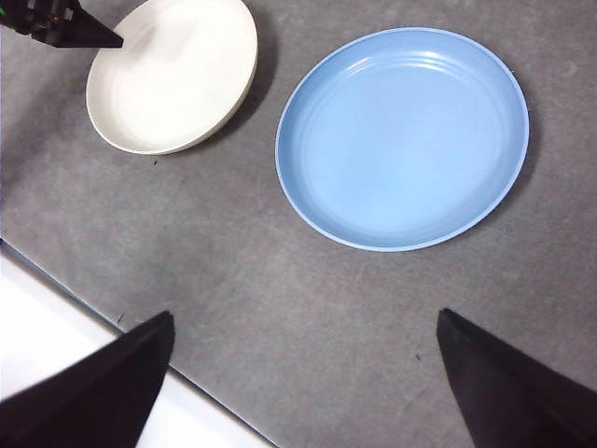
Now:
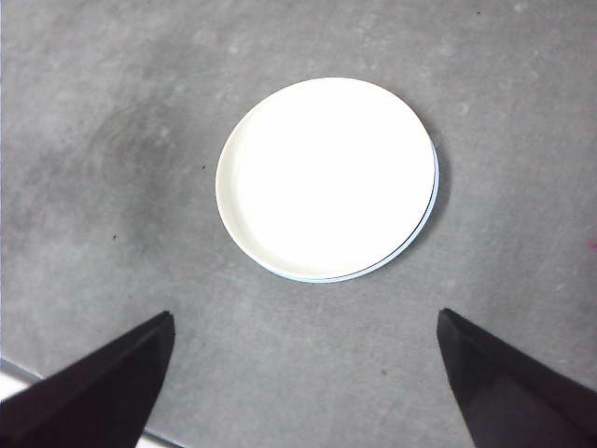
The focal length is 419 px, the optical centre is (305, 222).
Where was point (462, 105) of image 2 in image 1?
[569, 64]
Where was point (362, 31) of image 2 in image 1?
out of view
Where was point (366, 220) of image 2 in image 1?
[427, 187]
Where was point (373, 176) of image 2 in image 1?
[445, 137]
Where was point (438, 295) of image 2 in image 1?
[497, 286]
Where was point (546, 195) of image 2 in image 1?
out of view
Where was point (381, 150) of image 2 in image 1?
[460, 107]
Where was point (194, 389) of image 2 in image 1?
[217, 333]
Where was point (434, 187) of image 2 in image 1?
[517, 161]
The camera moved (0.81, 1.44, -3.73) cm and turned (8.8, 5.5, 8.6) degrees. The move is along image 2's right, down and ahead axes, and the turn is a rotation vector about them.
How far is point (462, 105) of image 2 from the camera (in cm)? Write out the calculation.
In image 1: (569, 64)
Lens distortion: small
Corrected for the turn = (569, 64) rotated by (-8.8, -5.5, -8.6) degrees = (486, 109)
Disparity in x = 486 - 462 = 24 px
Pixels from centre = 486 - 305 = 181 px
Depth = (focal length * move right - pixels from centre * move ahead) / disparity = (419 * 0.81 - 181 * (-3.73)) / 24 = (339.39 - (-675.13)) / 24 = 1014.52 / 24 = 42.3 cm
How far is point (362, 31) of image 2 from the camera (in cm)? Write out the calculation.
In image 1: out of view, so can't triangulate
Depth by eye ~ 48.6 cm
